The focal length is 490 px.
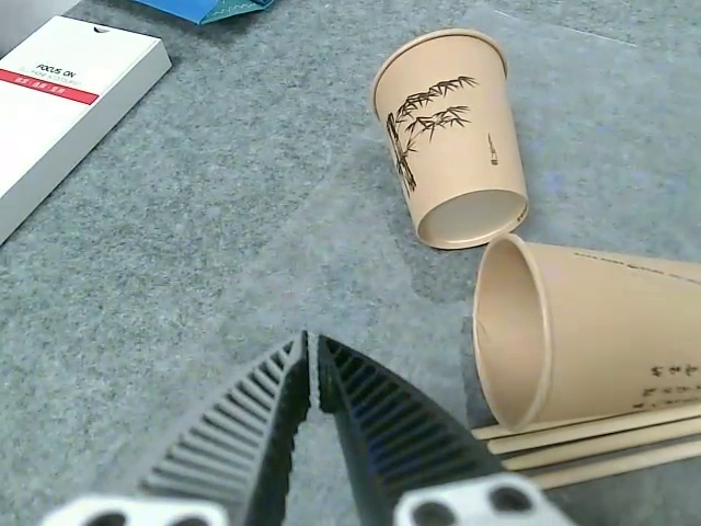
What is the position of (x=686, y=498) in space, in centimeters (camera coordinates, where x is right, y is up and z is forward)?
(12.9, -9.0, 18.8)

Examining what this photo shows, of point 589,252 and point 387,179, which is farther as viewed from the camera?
point 387,179

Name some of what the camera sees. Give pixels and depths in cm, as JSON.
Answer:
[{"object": "white box", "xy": [67, 100], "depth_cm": 31.4}]

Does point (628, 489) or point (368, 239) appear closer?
point (628, 489)

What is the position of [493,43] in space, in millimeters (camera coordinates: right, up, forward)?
(72, 110, 247)

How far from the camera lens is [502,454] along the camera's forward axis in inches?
7.89

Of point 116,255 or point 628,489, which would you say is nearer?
point 628,489

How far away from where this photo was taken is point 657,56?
33.1cm

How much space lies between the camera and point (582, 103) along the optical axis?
31.0cm

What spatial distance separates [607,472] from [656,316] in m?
0.070

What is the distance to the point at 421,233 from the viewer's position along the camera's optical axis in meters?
0.238

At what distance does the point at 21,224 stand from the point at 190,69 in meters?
0.156

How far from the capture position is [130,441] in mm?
215

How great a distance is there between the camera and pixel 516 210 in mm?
233

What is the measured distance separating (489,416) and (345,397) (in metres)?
0.127

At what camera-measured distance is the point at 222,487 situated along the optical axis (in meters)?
0.080

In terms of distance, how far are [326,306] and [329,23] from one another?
24.4 centimetres

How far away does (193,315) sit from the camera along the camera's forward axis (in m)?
0.247
